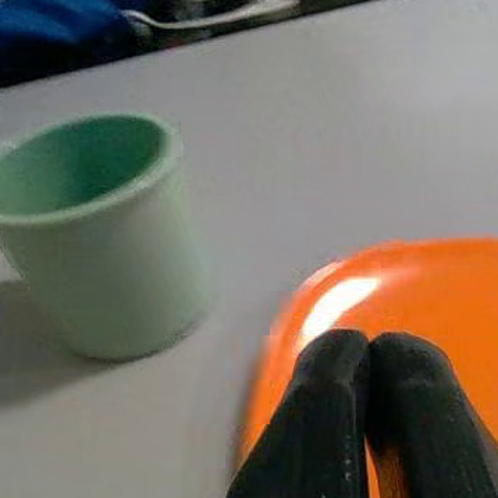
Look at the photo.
The green mug — how wide is it in reality in inches?
2.8
Estimate the camera's range to the green mug. Use inches.
10.1
How long is the green mug at its longest point in inches?
4.1
